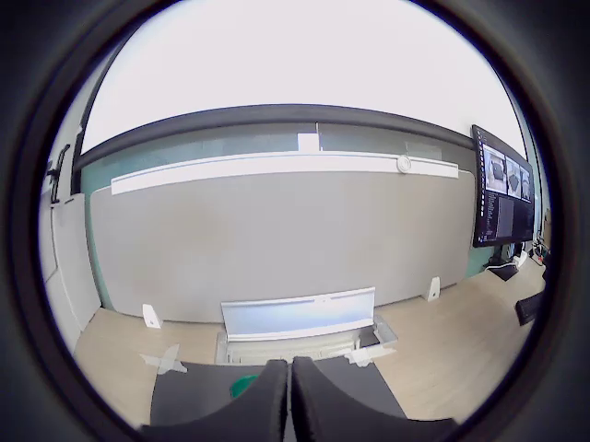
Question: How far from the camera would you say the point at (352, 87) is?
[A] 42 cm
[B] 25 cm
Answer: [A]

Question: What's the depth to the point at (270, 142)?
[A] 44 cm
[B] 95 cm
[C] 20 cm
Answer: [A]

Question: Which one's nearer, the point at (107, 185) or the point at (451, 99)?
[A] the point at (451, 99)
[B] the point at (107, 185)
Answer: [B]

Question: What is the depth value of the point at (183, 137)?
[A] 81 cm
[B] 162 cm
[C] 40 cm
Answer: [C]

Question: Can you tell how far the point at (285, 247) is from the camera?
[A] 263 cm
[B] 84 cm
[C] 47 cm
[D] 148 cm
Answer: [C]

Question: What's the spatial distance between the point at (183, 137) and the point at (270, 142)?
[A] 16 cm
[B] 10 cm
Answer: [A]

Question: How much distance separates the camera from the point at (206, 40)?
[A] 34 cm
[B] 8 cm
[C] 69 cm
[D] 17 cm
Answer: [A]

